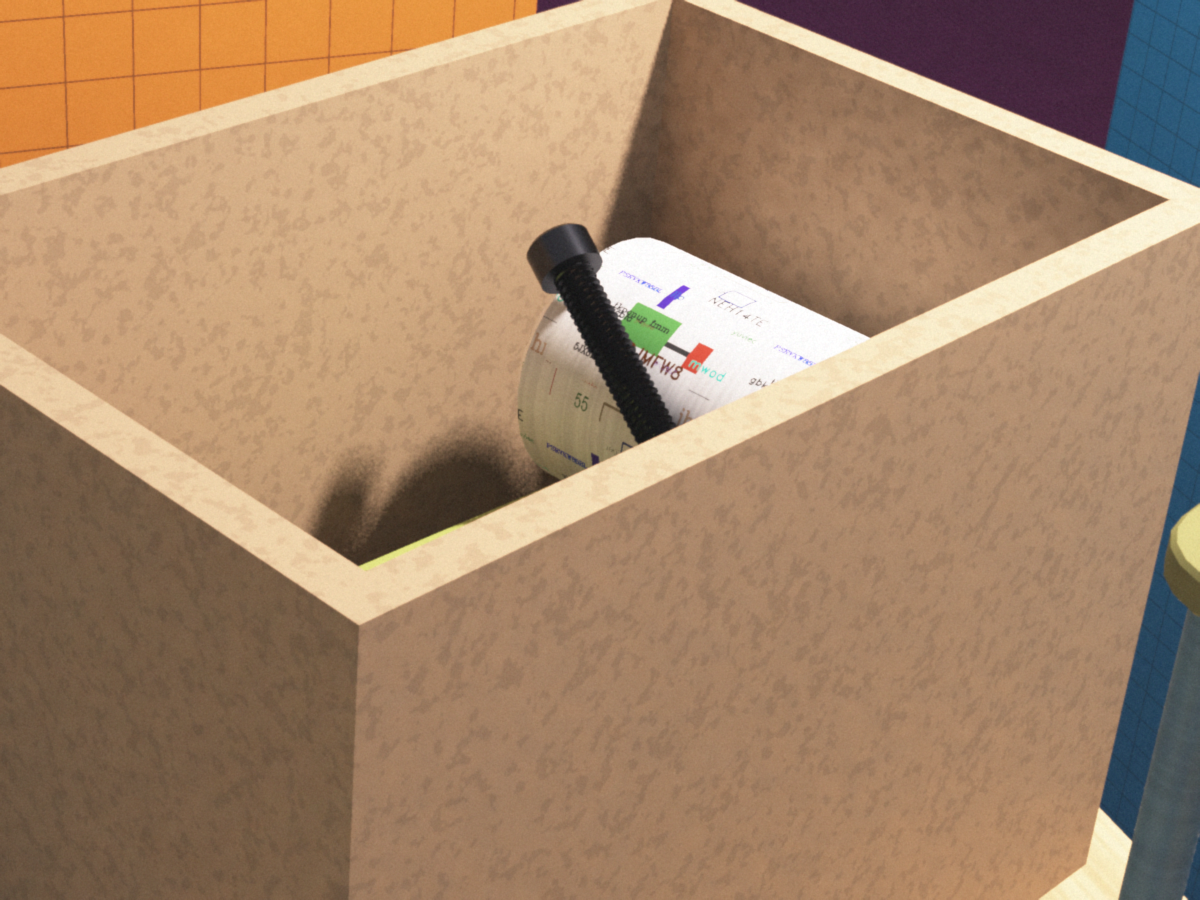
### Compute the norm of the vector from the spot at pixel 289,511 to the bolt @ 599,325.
around 110 millimeters

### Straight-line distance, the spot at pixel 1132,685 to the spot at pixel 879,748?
around 636 millimeters

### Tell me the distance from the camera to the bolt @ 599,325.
around 675 millimeters

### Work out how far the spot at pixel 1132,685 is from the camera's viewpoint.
around 1232 millimeters

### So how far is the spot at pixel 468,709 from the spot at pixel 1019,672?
around 225 millimeters

